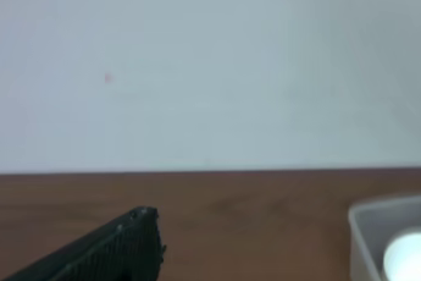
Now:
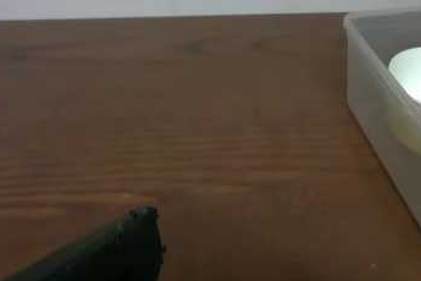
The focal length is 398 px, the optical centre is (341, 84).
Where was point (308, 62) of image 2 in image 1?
[319, 227]
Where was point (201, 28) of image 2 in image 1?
[230, 184]
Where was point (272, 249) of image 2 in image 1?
out of view
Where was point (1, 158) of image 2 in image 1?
out of view
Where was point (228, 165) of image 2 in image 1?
out of view
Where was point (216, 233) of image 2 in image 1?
out of view
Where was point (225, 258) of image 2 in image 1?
out of view
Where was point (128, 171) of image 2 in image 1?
out of view
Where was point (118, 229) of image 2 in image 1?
on the gripper
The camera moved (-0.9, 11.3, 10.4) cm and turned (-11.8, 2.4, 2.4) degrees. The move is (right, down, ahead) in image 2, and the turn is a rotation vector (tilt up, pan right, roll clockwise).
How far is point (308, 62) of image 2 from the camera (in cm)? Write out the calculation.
In image 1: (319, 227)
Lens distortion: small
Without the rotation = (319, 227) rotated by (11.8, -2.4, -2.4) degrees = (308, 141)
Parallax in y = 141 − 62 = 79 px
Pixels from centre = 141 − 84 = 57 px
Depth = (focal length × move down − pixels from centre × move ahead) ÷ parallax = (398 × 11.3 − 57 × 10.4) ÷ 79 = (4497.4 − 592.8) ÷ 79 = 3904.6 ÷ 79 = 49.4 cm
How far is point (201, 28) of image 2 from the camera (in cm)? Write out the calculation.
In image 1: (230, 184)
Lens distortion: small
Without the rotation = (230, 184) rotated by (11.8, -2.4, -2.4) degrees = (218, 105)
Parallax in y = 105 − 28 = 77 px
Pixels from centre = 105 − 84 = 21 px
Depth = (focal length × move down − pixels from centre × move ahead) ÷ parallax = (398 × 11.3 − 21 × 10.4) ÷ 77 = (4497.4 − 218.4) ÷ 77 = 4279 ÷ 77 = 55.6 cm
